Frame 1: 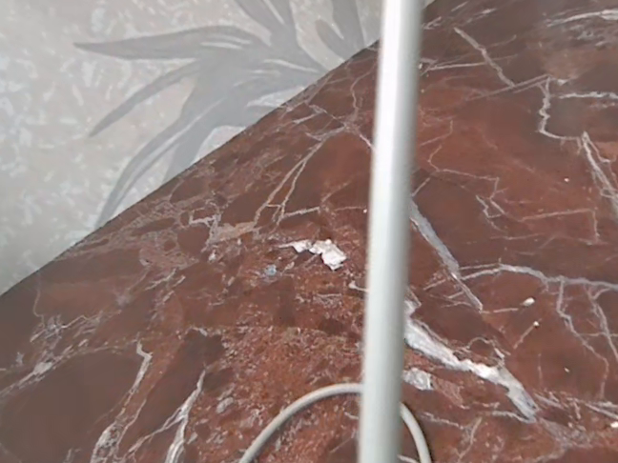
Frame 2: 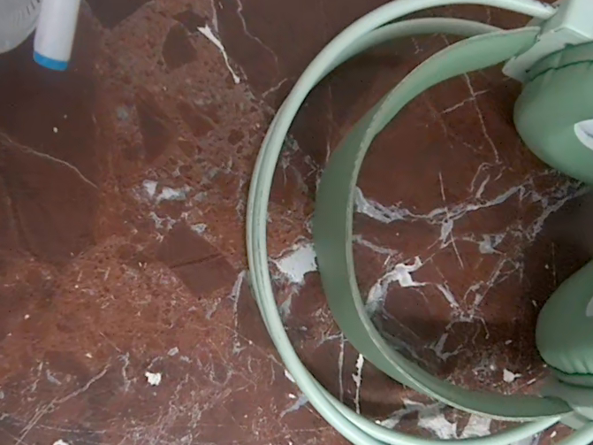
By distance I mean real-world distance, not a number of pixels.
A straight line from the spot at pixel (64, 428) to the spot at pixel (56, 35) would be 13.9cm long.
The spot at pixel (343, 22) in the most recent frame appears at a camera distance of 28.4cm.
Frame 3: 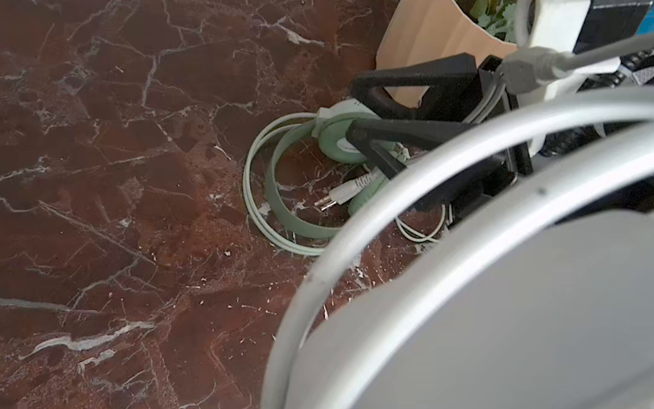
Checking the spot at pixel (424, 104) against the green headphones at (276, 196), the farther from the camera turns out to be the green headphones at (276, 196).
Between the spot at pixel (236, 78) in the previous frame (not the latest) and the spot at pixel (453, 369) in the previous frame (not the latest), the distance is 16.0cm.
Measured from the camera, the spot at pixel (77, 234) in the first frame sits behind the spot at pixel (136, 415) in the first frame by 27.2cm.
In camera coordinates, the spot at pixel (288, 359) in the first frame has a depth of 31.8cm.
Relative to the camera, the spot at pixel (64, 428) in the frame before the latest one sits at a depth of 22.1cm.
